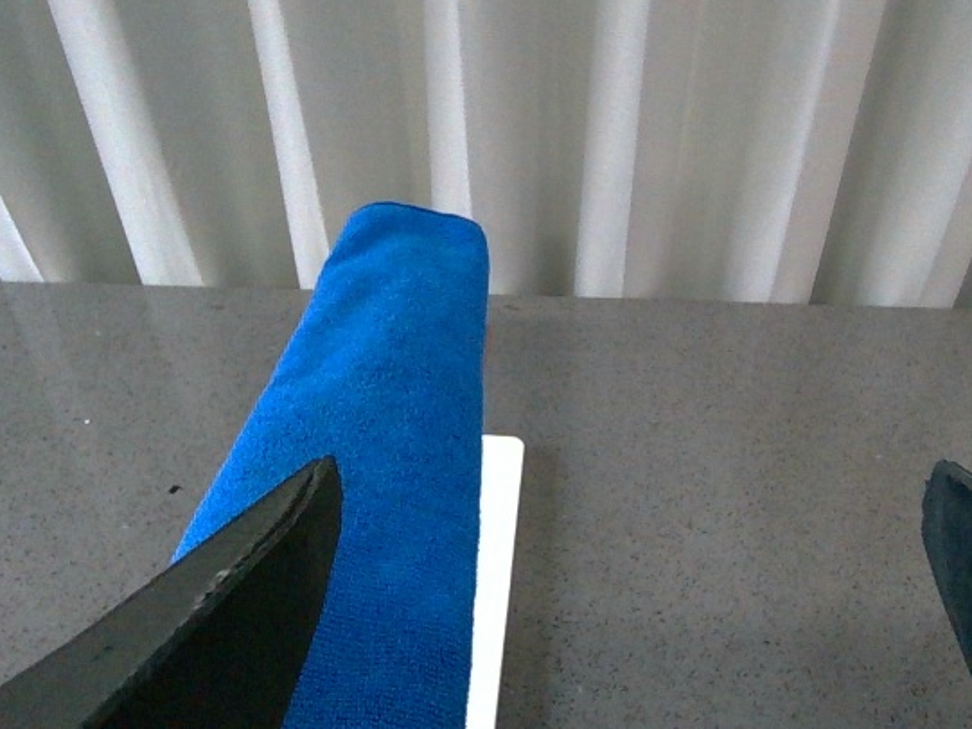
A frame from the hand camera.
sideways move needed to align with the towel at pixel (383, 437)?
7.3 cm left
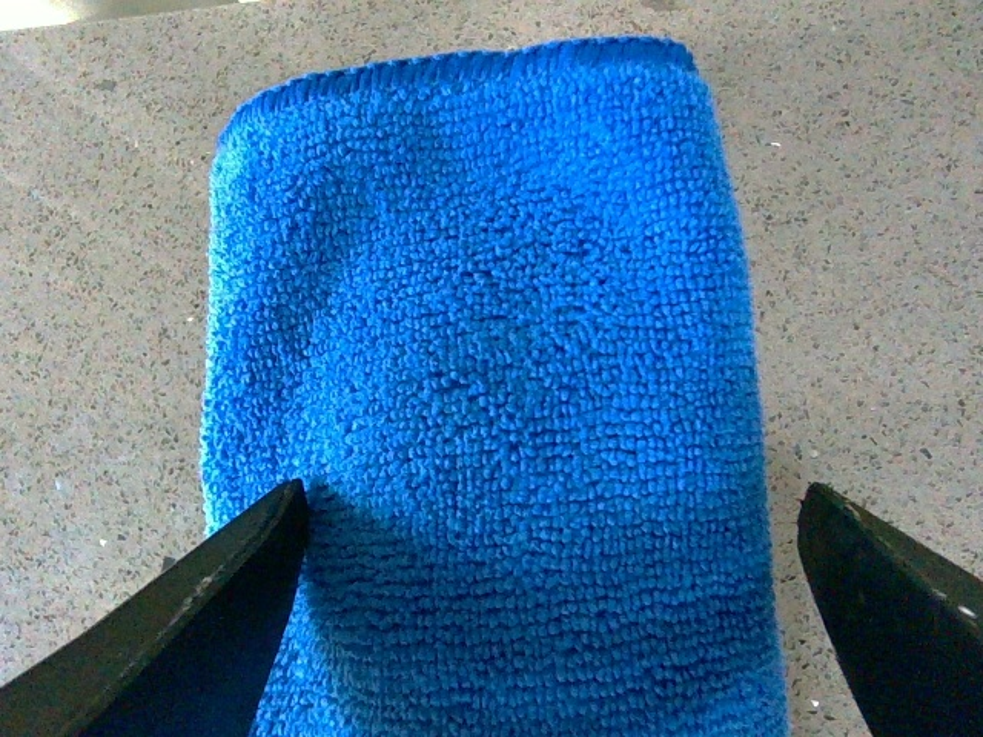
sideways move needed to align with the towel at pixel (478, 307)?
1.1 cm left
